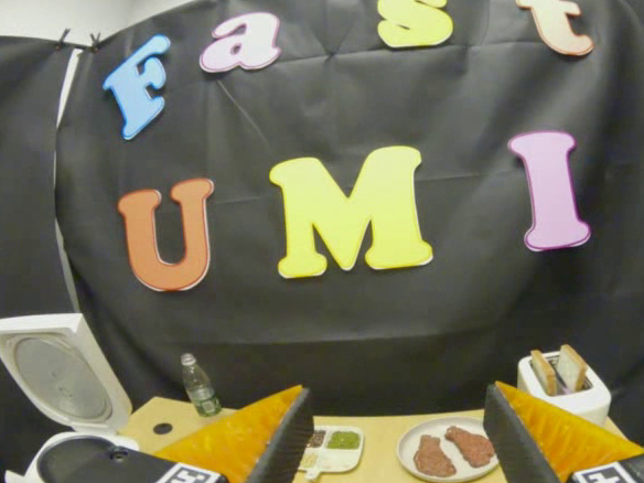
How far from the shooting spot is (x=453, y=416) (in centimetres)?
62.1

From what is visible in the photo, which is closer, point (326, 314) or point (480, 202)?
point (480, 202)

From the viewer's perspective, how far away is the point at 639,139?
609 mm

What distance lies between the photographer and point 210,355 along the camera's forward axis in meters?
0.88

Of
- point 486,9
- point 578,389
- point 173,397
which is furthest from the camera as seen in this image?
point 173,397

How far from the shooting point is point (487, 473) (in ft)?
1.40

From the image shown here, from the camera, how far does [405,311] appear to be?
2.525ft

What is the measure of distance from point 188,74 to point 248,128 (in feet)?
1.03

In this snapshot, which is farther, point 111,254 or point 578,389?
point 111,254

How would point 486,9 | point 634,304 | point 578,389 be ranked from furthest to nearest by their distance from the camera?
point 486,9, point 634,304, point 578,389

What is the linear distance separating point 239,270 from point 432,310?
0.48 meters

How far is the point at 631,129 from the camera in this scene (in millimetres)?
616

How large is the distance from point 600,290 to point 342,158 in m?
0.73

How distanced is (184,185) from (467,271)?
2.465 feet

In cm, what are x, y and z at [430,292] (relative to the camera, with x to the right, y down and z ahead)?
(24.1, 13.1, 75.7)

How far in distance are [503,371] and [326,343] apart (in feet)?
1.42

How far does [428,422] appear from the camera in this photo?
59.2 cm

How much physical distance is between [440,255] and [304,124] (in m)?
0.49

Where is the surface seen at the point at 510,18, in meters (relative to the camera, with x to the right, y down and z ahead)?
(0.484, -0.746, 0.712)

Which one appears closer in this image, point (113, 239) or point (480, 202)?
point (480, 202)

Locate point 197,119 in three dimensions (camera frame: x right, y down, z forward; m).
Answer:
(-0.354, -0.373, 0.878)

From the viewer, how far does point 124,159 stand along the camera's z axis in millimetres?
913

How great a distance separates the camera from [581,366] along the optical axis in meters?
0.42
